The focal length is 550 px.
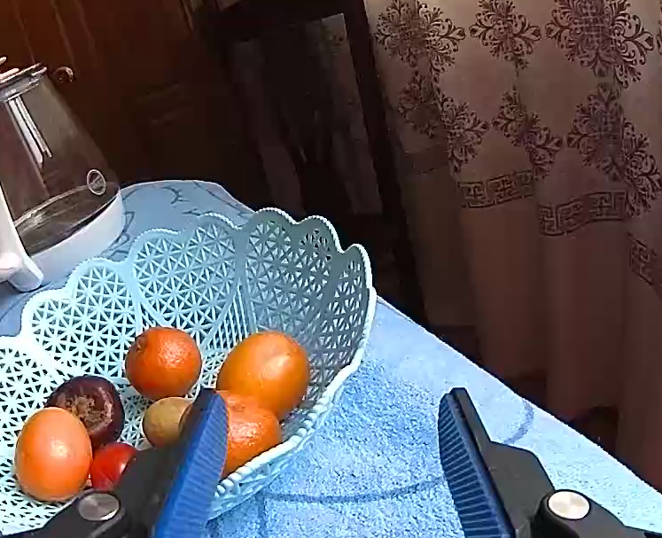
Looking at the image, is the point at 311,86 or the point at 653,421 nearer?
the point at 653,421

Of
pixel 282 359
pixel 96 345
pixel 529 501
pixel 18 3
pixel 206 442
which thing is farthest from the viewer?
pixel 18 3

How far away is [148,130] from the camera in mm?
1803

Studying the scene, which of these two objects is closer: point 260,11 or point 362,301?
point 362,301

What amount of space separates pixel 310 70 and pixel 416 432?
1.040 meters

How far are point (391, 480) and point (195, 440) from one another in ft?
0.372

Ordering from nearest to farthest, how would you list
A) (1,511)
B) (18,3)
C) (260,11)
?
(1,511) → (260,11) → (18,3)

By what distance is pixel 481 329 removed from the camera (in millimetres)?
1023

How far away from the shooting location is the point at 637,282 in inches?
24.91

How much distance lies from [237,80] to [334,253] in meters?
1.083

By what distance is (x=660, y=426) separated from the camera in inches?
24.83

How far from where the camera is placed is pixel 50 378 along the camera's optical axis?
0.274 metres

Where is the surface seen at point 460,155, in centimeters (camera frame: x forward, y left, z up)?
(89.6, -22.0, 19.3)

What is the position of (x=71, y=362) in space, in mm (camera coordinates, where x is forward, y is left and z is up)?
(287, 150, -54)

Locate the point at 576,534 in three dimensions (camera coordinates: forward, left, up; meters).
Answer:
(0.068, -0.036, -0.039)

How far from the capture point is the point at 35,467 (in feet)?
0.627

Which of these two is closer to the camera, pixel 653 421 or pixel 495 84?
pixel 653 421

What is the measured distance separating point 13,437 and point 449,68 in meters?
0.803

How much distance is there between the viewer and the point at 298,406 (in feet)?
0.751

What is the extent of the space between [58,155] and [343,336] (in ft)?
1.150

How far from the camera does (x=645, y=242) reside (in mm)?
595

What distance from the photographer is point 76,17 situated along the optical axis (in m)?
1.568

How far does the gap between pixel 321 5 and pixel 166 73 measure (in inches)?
37.31
